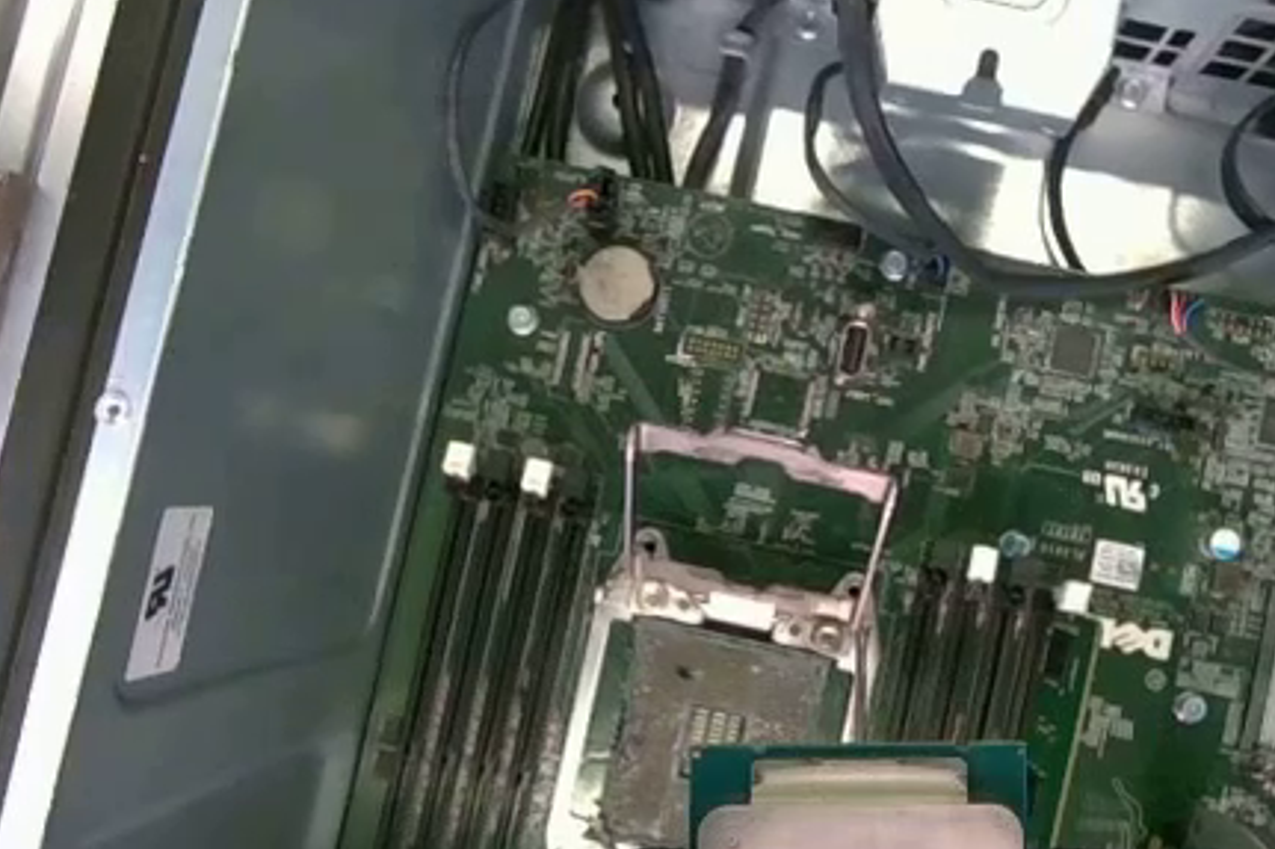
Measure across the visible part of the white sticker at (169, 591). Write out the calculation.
True size ≈ 3.0 cm
Opposite edges: (149, 678), (189, 508)
Size in pixels = √((189 - 149)² + (678 - 508)²) = 175 px
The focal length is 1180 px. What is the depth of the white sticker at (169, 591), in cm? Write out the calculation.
Distance = focal length × true size / size in pixels = 1180 × 3.0 / 175 = 20.2 cm
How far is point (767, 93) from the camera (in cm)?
33.3
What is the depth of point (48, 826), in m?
0.16
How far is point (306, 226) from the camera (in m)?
0.21
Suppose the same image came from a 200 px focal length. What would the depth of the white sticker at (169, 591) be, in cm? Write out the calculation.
Distance = focal length × true size / size in pixels = 200 × 3.0 / 175 = 3.4 cm
